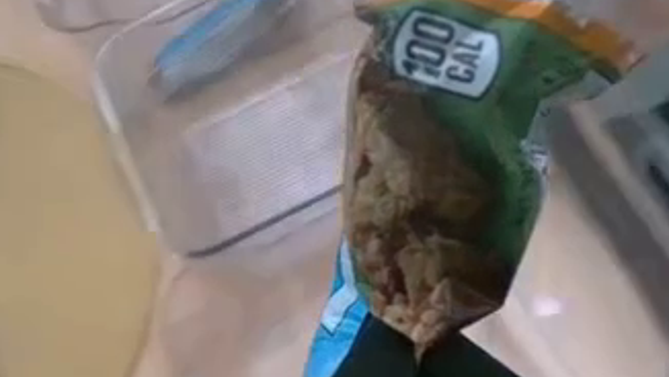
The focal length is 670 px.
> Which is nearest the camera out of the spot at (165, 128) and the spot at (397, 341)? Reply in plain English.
The nearer one is the spot at (397, 341).
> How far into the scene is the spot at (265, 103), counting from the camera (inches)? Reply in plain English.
The camera is 18.8 in from the spot at (265, 103).
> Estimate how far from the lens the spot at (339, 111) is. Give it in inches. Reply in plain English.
Looks like 18.4 in.
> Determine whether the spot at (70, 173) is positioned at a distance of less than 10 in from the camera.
No.
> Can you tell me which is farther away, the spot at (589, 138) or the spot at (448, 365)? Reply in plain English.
The spot at (589, 138) is further away.
